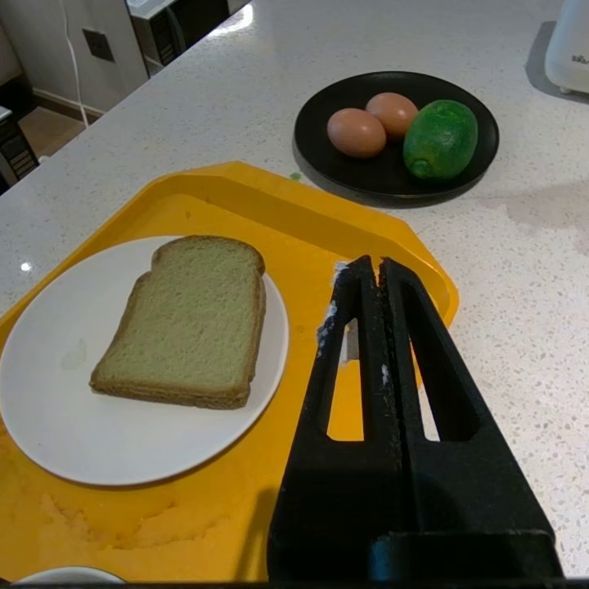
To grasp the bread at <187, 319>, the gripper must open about 10cm.
